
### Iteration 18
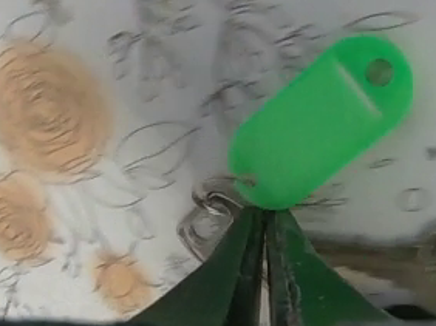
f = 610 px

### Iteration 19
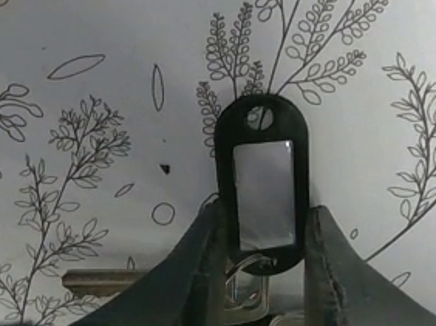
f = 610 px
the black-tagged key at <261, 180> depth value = 145 mm.
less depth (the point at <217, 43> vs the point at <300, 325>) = The point at <217, 43>.
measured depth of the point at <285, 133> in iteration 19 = 139 mm.
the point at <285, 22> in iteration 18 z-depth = 131 mm.
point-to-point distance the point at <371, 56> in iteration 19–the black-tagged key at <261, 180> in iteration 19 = 39 mm.
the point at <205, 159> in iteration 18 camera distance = 153 mm.
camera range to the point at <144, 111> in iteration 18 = 154 mm.
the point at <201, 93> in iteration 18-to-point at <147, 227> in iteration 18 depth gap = 23 mm.
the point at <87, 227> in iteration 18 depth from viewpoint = 178 mm.
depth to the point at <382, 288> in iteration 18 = 149 mm.
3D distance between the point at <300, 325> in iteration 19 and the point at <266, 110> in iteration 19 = 61 mm.
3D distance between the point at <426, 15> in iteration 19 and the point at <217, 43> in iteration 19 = 46 mm.
